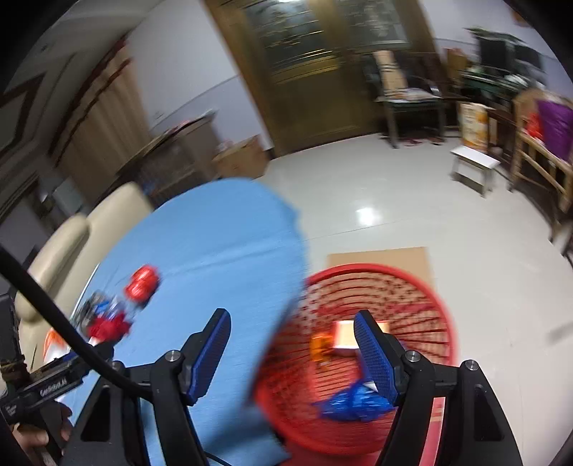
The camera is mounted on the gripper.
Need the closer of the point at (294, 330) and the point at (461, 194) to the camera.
The point at (294, 330).
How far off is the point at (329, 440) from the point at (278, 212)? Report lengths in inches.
Roughly 13.7 inches.
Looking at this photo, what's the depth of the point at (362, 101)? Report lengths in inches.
Roughly 75.2 inches.
